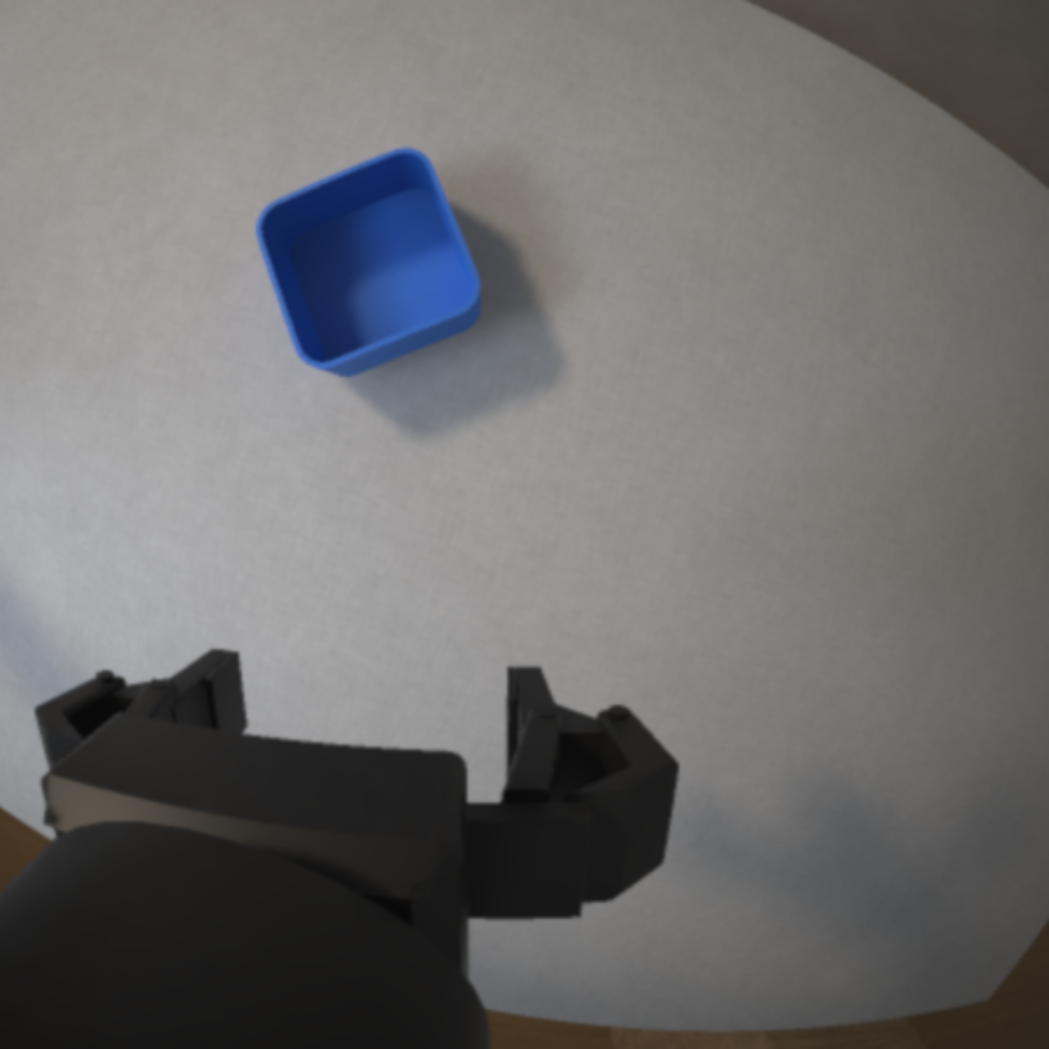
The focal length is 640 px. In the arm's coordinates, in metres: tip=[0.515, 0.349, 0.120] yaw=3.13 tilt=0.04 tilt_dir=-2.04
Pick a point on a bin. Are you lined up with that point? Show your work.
Bin: pixel (368, 263)
Going straight down, the gripper lands at: (434, 549)
Gap right in the picture: about -0.042 m
Gap up in the picture: about 0.166 m
Picture right, in the arm's axes = (cos(yaw), sin(yaw)) = (cos(3.13), sin(3.13)) = (-1.000, 0.012)
Picture up, in the arm's axes = (-sin(yaw), cos(yaw)) = (-0.012, -1.000)
Move = gap right * picture right + gap up * picture up = -0.042 * (-1.000, 0.012) + 0.166 * (-0.012, -1.000) = (0.040, -0.167) m
New position = tip + move = (0.515, 0.349) + (0.040, -0.167) = (0.555, 0.182) m
Length of the move = sqrt(0.040^2 + (-0.167)^2) = 0.172 m
Lined up (within 0.02 m)? 0.172 >= 0.02, so no
